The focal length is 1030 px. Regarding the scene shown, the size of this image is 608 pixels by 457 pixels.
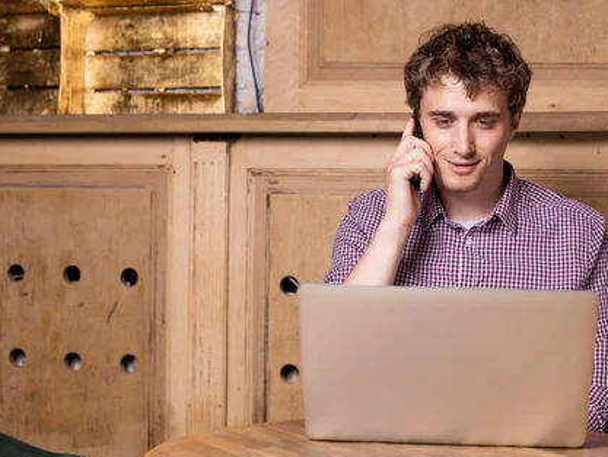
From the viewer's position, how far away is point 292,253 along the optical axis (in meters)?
2.71

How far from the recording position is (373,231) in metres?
2.32

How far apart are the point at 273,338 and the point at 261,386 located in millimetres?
131

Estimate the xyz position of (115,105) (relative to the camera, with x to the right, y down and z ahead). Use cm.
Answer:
(-55, -36, 299)

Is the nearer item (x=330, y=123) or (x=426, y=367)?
(x=426, y=367)

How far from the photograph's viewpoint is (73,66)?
3.00 metres

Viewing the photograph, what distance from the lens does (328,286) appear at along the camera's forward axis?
58.9 inches

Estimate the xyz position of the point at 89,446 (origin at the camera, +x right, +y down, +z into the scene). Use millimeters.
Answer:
(-580, 588, 2809)

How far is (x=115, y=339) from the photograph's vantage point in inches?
110

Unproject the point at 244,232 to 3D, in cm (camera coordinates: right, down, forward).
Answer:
(-16, 1, 273)

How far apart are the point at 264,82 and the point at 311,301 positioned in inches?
58.7

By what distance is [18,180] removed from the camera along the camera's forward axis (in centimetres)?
286

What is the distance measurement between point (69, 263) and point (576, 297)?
67.1 inches

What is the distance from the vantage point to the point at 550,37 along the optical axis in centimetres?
271

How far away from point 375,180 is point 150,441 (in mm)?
922

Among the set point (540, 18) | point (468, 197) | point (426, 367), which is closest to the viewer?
point (426, 367)

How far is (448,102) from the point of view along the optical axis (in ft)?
7.22

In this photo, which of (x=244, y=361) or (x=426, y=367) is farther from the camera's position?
(x=244, y=361)

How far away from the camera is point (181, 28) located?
116 inches

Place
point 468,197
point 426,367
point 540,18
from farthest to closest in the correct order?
point 540,18
point 468,197
point 426,367

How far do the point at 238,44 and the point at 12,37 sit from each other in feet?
2.27

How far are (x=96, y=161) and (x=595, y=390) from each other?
147 cm

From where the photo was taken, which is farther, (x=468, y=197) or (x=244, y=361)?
(x=244, y=361)
